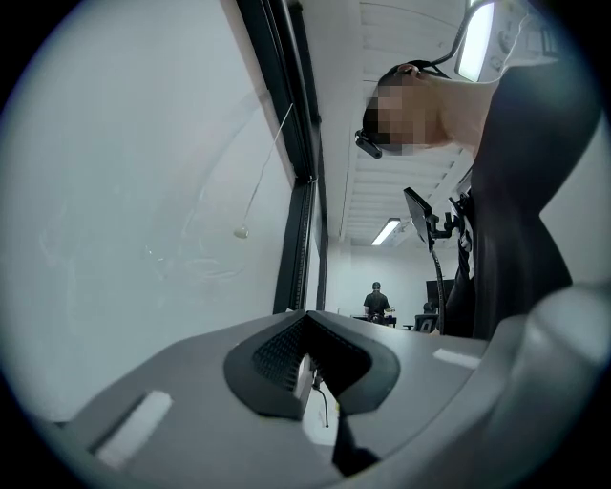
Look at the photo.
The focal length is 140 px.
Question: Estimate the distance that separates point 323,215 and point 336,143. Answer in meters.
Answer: 1.47 metres.

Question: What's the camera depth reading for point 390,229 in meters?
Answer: 2.82 metres.

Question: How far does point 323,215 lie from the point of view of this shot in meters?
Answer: 2.77 metres.

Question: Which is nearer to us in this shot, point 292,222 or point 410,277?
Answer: Point 292,222.

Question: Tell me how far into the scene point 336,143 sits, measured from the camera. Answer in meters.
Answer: 1.42 metres.

